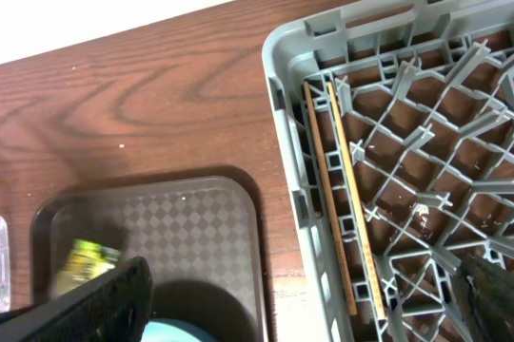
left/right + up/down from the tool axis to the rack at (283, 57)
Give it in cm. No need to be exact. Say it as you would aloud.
One centimetre to the left; five centimetres up
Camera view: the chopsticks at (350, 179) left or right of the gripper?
Right
